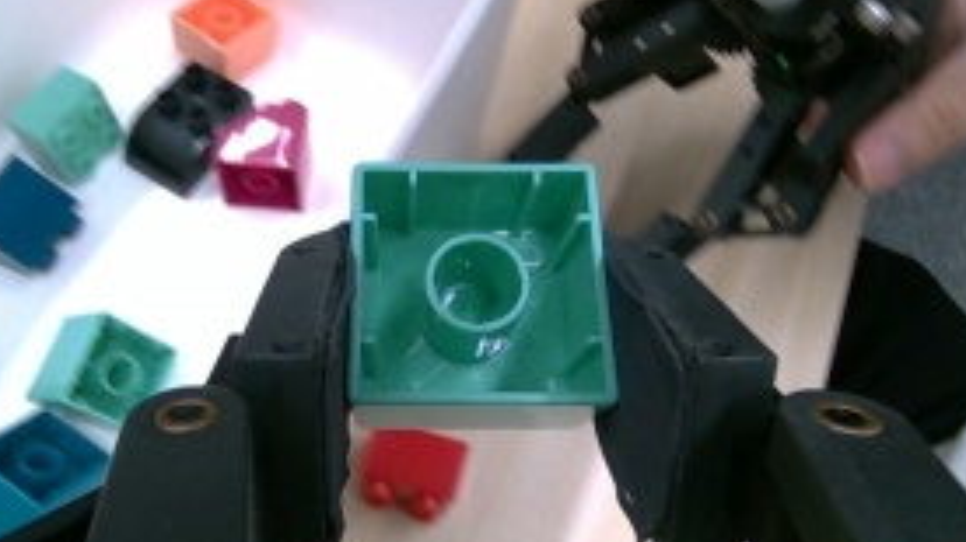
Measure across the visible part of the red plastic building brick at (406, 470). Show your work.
True span ≈ 3.0 cm
Opposite edges: (362, 458), (456, 485)
Apparent span = √((456 − 362)² + (485 − 458)²) = 98 px
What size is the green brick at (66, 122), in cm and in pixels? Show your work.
True span ≈ 3.6 cm
Opposite edges: (35, 90), (104, 160)
Apparent span = √((104 − 35)² + (160 − 90)²) = 98 px
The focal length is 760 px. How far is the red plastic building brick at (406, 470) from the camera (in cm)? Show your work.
Depth = focal length × true span ÷ apparent span = 760 × 3.0 ÷ 98 = 23.3 cm
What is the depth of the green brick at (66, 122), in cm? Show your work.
Depth = focal length × true span ÷ apparent span = 760 × 3.6 ÷ 98 = 27.9 cm
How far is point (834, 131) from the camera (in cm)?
21.5
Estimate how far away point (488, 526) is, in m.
0.26
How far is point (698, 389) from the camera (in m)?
0.07
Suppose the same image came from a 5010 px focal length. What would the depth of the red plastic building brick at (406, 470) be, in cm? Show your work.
Depth = focal length × true span ÷ apparent span = 5010 × 3.0 ÷ 98 = 153.4 cm
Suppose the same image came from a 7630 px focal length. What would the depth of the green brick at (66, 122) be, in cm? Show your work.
Depth = focal length × true span ÷ apparent span = 7630 × 3.6 ÷ 98 = 280.3 cm
